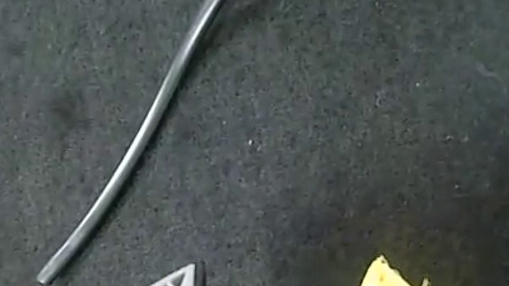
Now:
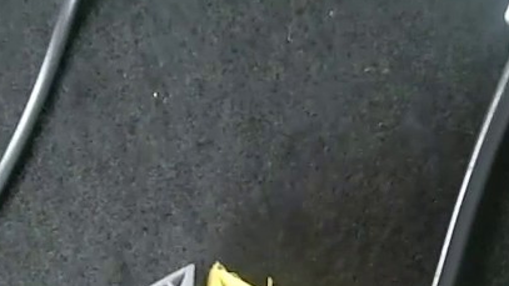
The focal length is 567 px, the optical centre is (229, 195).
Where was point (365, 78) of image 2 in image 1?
[446, 144]
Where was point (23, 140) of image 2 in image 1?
[126, 172]
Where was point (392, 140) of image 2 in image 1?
[467, 202]
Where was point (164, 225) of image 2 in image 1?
[247, 259]
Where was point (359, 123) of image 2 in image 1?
[437, 183]
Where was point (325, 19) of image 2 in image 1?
[412, 89]
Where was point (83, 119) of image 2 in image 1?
[182, 158]
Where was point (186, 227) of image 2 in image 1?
[268, 264]
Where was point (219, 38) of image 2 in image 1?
[313, 97]
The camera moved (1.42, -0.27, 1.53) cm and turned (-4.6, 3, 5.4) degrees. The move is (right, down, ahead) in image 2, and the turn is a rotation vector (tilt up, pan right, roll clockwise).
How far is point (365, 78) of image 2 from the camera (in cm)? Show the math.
In image 1: (446, 144)
Lens distortion: small
Corrected for the turn = (446, 144) rotated by (4.6, -3, -5.4) degrees = (407, 80)
Shift in x = 407 − 365 = 42 px
Pixels from centre = 407 − 229 = 178 px
Depth = (focal length × move right − pixels from centre × move ahead) ÷ shift = (567 × 1.42 − 178 × 1.53) ÷ 42 = (805.14 − 272.34) ÷ 42 = 532.8 ÷ 42 = 12.7 cm
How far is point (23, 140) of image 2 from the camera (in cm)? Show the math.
In image 1: (126, 172)
Lens distortion: small
Corrected for the turn = (126, 172) rotated by (4.6, -3, -5.4) degrees = (90, 137)
Shift in x = 90 − 23 = 67 px
Pixels from centre = 90 − 229 = -139 px
Depth = (focal length × move right − pixels from centre × move ahead) ÷ shift = (567 × 1.42 − (-139) × 1.53) ÷ 67 = (805.14 − (-212.67)) ÷ 67 = 1017.81 ÷ 67 = 15.2 cm
